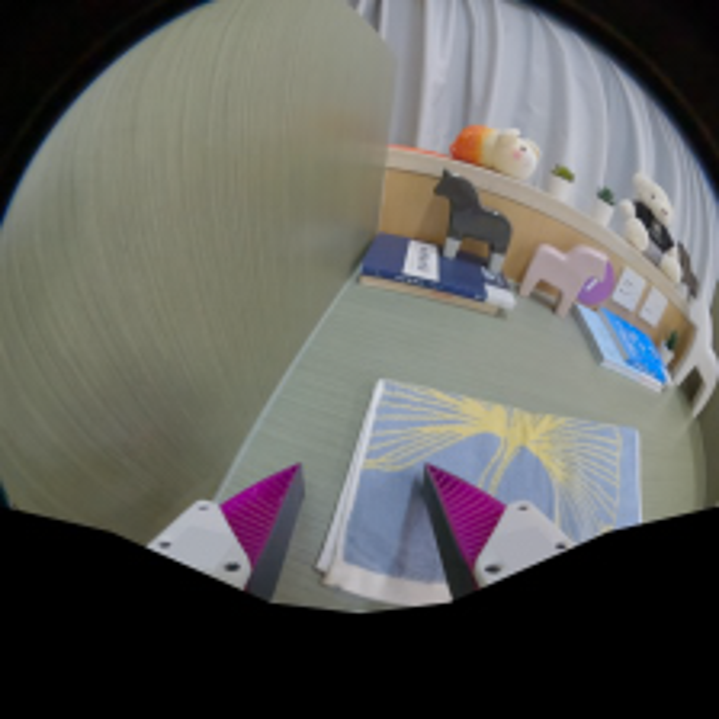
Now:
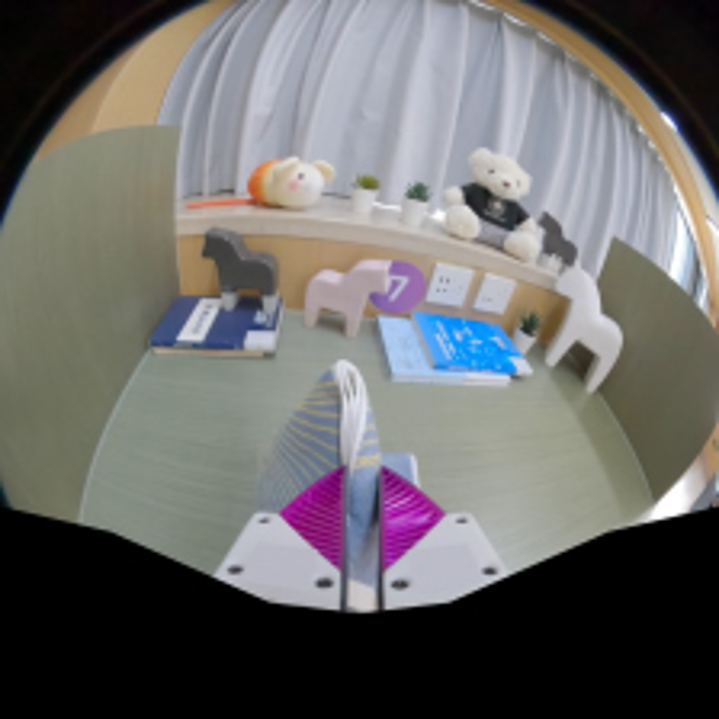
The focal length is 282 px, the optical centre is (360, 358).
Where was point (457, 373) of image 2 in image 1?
[637, 371]
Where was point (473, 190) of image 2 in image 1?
[640, 209]
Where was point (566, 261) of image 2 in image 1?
[691, 292]
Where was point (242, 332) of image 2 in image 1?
[478, 283]
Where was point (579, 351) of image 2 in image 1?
[694, 376]
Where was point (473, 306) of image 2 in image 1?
[639, 313]
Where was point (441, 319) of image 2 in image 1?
[619, 319]
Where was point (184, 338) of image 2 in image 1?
[411, 273]
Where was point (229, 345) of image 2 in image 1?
[468, 292]
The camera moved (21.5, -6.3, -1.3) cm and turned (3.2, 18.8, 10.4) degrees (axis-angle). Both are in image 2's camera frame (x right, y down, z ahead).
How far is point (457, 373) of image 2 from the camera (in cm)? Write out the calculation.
Same point in image 1: (637, 371)
Lens distortion: too large to triangulate
Estimated depth ≈ 47.3 cm
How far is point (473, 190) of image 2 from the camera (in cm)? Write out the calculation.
Same point in image 1: (640, 209)
Lens distortion: too large to triangulate
Estimated depth ≈ 51.5 cm
